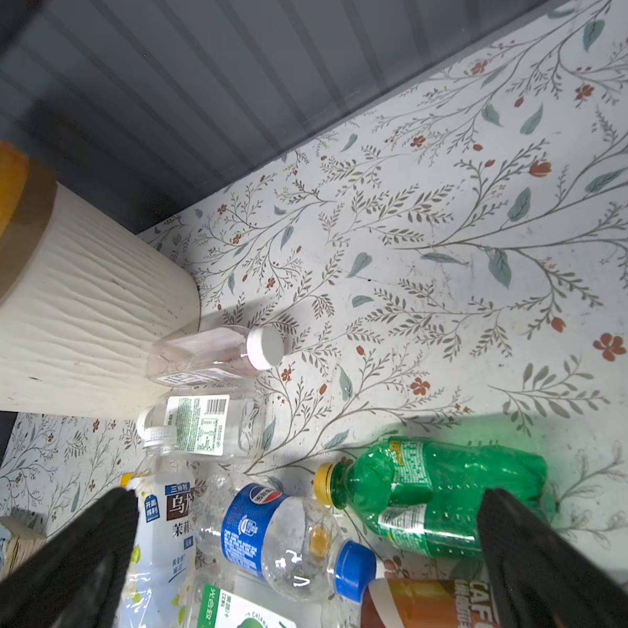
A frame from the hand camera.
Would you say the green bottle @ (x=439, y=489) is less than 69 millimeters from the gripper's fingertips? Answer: No
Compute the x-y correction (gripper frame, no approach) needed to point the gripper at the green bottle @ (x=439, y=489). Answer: Right 80 millimeters / down 108 millimeters
